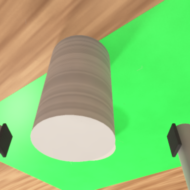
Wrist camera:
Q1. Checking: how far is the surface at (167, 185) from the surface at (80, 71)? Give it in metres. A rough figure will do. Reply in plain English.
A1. Around 0.29 metres, point to point.

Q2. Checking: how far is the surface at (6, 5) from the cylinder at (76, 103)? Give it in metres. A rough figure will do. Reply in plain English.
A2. Around 0.08 metres, point to point.

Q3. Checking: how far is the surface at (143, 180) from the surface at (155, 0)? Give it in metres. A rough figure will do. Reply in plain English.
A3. Around 0.27 metres, point to point.

